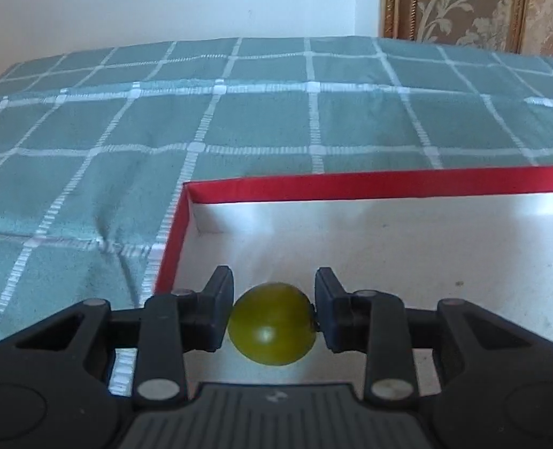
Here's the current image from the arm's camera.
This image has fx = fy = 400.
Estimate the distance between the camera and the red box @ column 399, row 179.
Roughly 20.9 cm.

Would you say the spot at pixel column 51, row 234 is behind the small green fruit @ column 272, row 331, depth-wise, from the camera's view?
Yes.

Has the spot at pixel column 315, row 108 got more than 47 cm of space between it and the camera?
No.

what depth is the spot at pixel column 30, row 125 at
Roughly 33.6 cm.

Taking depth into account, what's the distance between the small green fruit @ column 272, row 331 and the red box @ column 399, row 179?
Roughly 11.9 cm.

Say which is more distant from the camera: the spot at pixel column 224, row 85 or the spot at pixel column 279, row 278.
The spot at pixel column 224, row 85.

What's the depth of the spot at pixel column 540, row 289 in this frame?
Roughly 18.2 cm.

